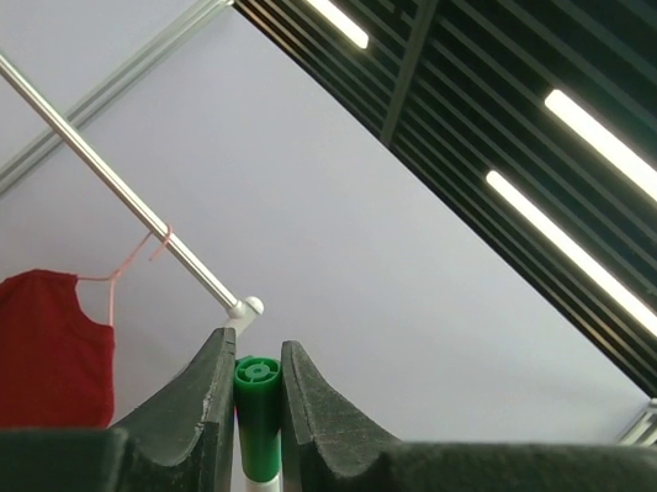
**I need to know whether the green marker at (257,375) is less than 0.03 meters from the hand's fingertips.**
Yes.

